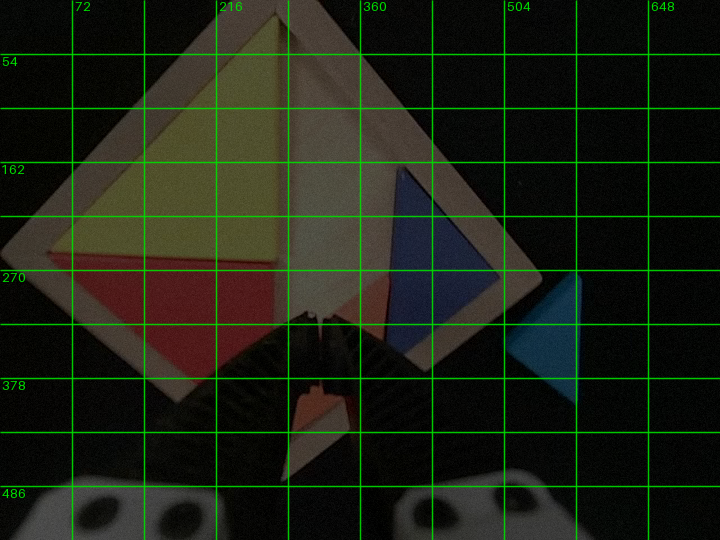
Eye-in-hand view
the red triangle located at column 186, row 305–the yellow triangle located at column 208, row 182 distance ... 1.7 inches.
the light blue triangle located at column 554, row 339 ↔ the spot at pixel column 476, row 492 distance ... 4.2 inches.
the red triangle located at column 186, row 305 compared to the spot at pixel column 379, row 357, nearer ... The spot at pixel column 379, row 357.
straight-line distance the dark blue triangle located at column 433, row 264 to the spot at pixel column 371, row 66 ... 2.5 inches.
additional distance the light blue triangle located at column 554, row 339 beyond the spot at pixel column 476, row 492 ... 3.8 inches.
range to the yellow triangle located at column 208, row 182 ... 6.1 inches.
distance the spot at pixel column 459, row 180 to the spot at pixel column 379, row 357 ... 2.7 inches.
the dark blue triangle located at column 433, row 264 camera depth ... 6.6 inches.
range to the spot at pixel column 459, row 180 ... 6.2 inches.
